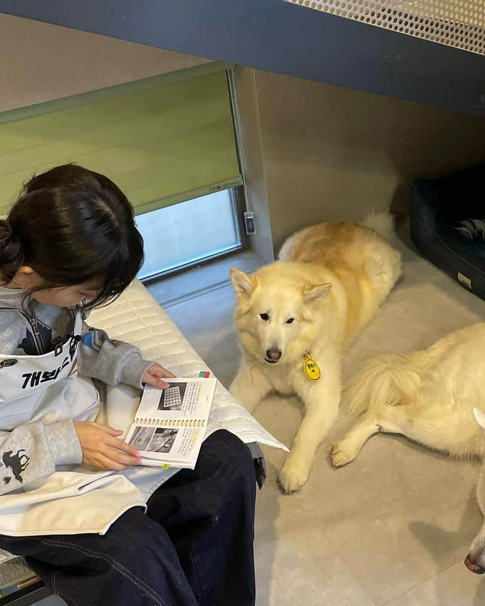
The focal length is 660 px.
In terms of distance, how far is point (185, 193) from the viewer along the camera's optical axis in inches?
130

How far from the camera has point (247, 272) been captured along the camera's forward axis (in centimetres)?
358

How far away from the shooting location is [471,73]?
2104 mm

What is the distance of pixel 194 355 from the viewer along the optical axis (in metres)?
2.29

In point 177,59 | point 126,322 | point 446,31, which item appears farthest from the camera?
point 177,59

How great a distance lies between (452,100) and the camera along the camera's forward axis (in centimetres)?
213

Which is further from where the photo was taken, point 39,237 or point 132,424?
point 132,424

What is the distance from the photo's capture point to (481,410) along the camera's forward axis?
88.4 inches

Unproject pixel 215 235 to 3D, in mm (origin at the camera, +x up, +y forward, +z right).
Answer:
(380, 3729, -151)

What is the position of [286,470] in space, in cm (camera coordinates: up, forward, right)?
(-61, 238, 16)

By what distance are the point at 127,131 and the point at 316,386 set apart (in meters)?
1.46

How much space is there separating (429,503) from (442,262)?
144 cm

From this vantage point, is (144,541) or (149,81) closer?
(144,541)

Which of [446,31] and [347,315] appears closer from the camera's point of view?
[446,31]

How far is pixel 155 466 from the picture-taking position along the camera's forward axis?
5.46 feet

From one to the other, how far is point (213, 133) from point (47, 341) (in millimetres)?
1867

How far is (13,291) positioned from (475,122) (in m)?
3.01

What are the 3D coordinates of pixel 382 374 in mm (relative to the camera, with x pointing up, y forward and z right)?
(-276, 2513, 540)

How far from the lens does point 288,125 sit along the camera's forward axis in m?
3.19

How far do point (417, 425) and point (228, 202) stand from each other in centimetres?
177

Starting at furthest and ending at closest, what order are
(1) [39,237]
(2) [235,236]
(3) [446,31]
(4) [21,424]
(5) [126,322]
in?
1. (2) [235,236]
2. (5) [126,322]
3. (3) [446,31]
4. (4) [21,424]
5. (1) [39,237]

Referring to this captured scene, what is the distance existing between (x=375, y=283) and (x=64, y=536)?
204 cm

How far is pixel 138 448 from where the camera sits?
1.74 meters
